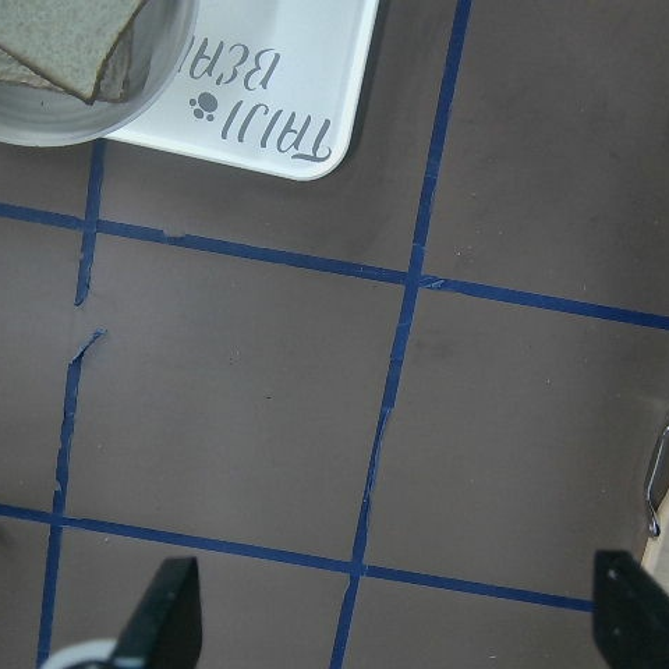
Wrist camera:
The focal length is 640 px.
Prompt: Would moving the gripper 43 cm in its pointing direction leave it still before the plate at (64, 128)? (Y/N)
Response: N

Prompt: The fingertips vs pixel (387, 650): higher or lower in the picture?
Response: The fingertips are higher in the picture.

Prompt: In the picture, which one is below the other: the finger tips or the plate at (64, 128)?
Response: The finger tips appear below the plate at (64, 128) in the picture.

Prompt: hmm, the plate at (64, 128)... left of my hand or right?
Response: Pretty sure it's left.

